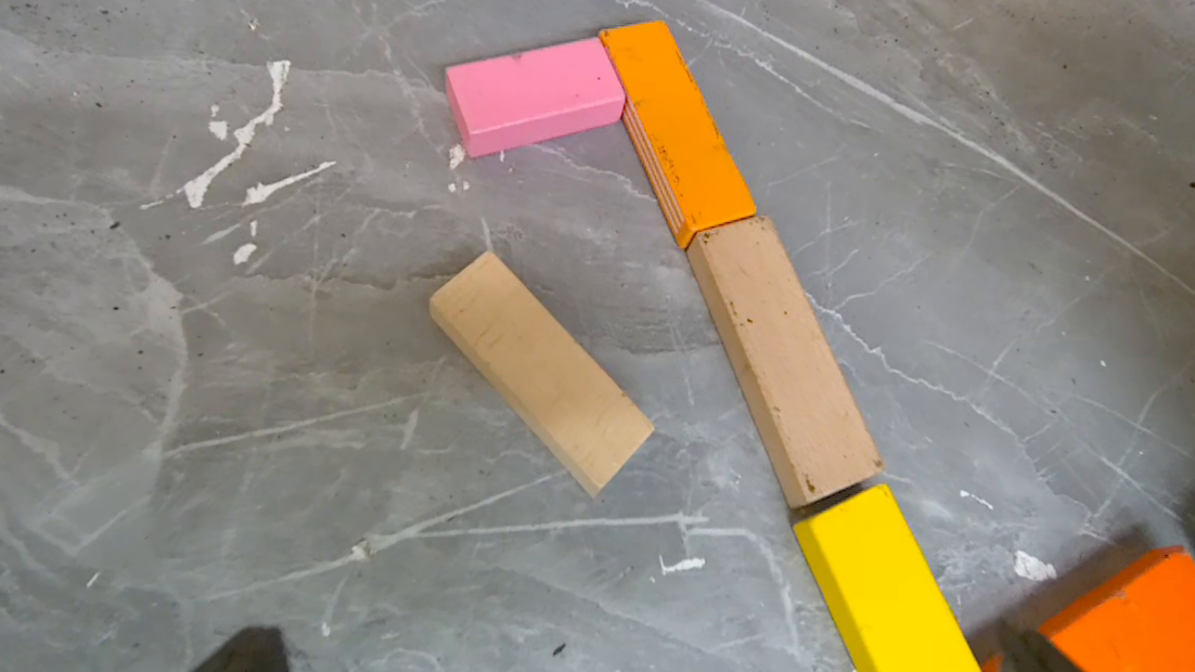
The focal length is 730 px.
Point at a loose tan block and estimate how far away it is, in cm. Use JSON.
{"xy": [539, 389], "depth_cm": 21.6}
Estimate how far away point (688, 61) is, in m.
0.302
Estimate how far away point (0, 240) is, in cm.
21.6
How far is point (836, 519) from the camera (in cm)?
21.7
